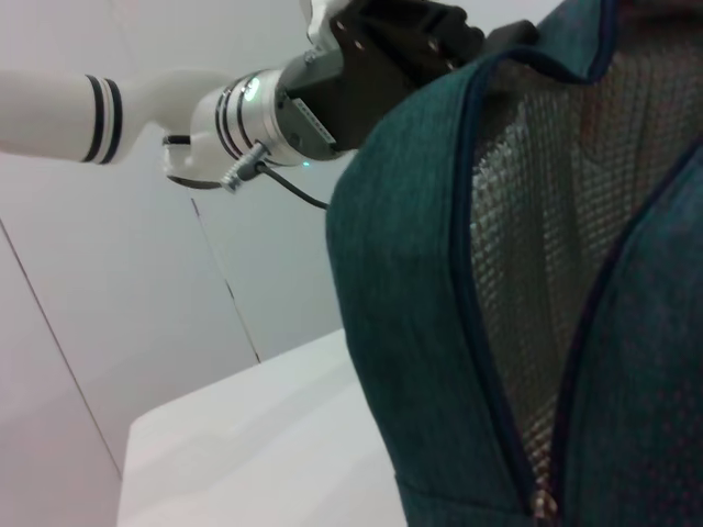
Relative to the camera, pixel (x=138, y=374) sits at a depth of 1.32 metres.
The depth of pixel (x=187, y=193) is 1.30 metres.
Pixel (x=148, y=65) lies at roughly 1.25 metres from the camera.
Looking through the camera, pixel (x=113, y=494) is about 1.34 metres away.
